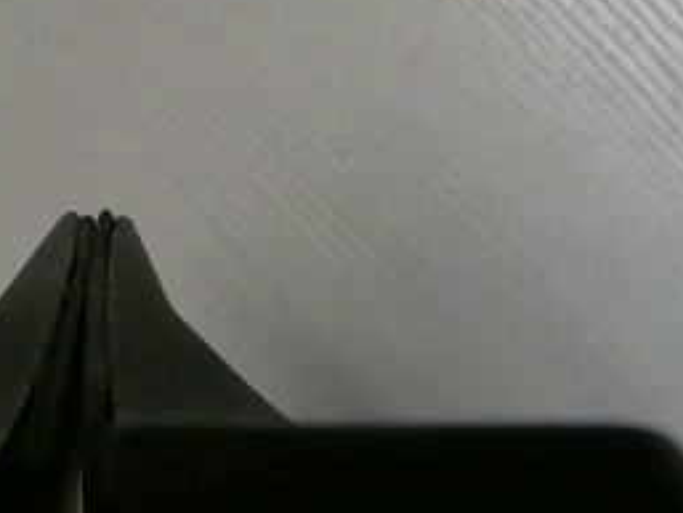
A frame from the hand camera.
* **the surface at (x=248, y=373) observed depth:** 31.4 cm
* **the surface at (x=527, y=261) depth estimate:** 29.4 cm
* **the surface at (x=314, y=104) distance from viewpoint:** 30.3 cm
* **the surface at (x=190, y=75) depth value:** 31.1 cm
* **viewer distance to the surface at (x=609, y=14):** 28.4 cm
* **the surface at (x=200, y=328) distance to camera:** 31.6 cm
